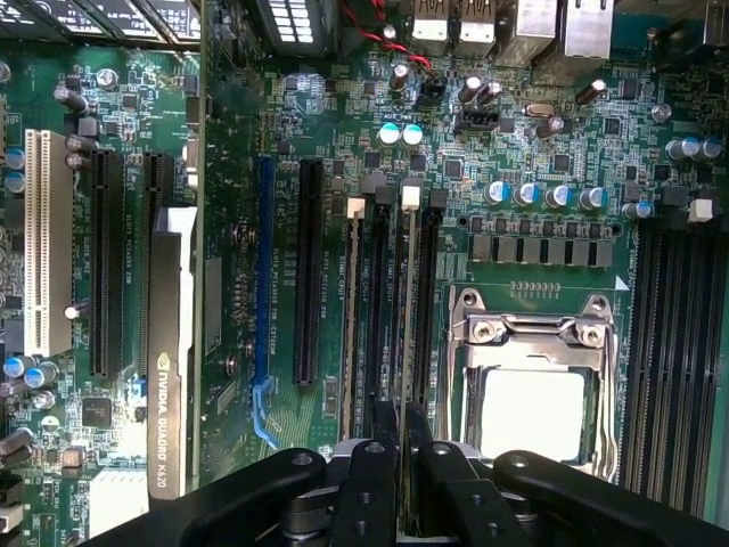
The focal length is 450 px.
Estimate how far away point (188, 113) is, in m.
0.119
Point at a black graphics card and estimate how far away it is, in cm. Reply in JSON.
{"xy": [172, 354], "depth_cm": 11.7}
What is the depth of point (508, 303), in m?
0.190
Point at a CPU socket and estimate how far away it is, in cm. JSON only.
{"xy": [530, 399], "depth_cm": 18.6}
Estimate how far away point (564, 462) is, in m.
0.190
